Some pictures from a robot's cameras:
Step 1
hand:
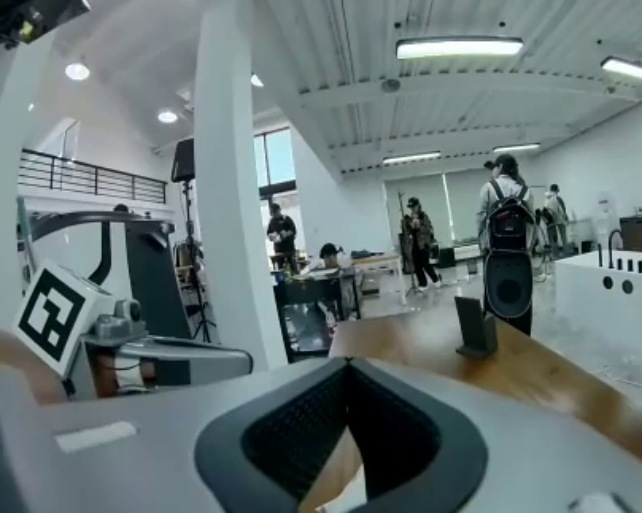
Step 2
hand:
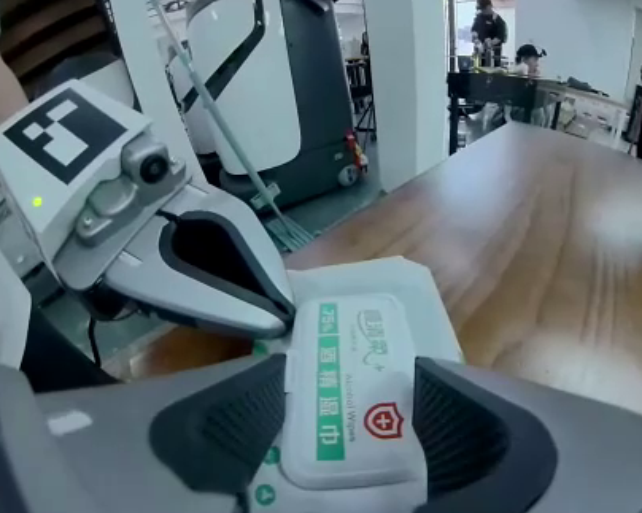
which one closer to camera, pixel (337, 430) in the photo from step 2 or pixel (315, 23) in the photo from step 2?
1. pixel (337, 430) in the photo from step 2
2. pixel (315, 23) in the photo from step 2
1
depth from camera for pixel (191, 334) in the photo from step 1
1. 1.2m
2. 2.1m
1
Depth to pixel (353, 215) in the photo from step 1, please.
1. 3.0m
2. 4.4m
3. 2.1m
2
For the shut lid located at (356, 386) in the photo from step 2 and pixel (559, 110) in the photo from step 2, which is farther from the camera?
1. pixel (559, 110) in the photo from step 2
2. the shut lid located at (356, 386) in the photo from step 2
1
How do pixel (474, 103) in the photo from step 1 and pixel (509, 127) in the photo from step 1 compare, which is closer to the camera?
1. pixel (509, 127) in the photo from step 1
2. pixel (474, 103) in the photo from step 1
2
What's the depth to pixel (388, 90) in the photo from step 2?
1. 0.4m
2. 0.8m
2
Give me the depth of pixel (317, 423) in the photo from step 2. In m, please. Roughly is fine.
0.1m
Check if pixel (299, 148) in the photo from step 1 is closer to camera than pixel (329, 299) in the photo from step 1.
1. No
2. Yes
1
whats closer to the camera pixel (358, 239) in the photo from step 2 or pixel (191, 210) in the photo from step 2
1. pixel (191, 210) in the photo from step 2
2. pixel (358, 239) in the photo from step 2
1
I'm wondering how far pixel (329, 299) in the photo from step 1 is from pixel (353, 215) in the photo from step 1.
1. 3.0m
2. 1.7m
1
